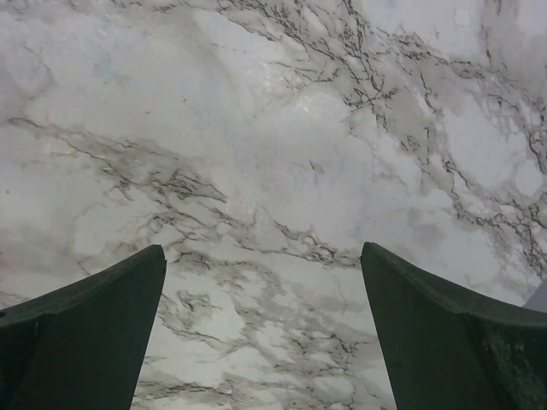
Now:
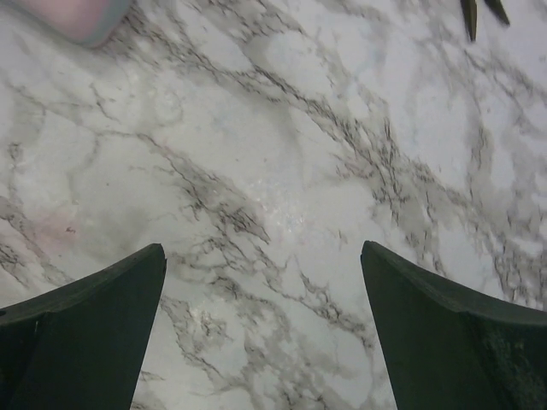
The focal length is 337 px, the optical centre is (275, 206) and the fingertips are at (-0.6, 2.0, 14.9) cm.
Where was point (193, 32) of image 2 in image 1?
out of view
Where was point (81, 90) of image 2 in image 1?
out of view
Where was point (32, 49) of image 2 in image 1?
out of view
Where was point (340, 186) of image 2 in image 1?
[296, 103]
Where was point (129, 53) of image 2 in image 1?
out of view
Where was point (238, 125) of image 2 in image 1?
[129, 63]
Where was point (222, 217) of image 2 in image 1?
[158, 188]
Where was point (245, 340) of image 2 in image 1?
[235, 305]
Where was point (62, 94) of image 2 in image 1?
out of view
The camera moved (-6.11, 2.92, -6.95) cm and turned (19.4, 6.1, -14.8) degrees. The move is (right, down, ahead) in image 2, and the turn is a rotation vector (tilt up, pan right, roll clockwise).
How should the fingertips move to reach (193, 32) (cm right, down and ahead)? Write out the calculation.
Same point in image 1: out of view, so can't triangulate
Estimated depth ≈ 26.8 cm
Right of the camera ≈ -6.6 cm
Down from the camera ≈ -14.1 cm
From the fingertips = (right, down, depth) − fingertips = (-6.6, -14.1, 26.8) − (-0.6, 2.0, 14.9) = (-6.0, -16.1, 11.9) cm
Between the fingers? no
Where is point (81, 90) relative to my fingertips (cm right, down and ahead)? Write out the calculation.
Same point in image 1: out of view, so can't triangulate
Estimated depth ≈ 25.3 cm
Right of the camera ≈ -14.8 cm
Down from the camera ≈ -8.9 cm
From the fingertips = (right, down, depth) − fingertips = (-14.8, -8.9, 25.3) − (-0.6, 2.0, 14.9) = (-14.2, -10.9, 10.4) cm
Between the fingers? no
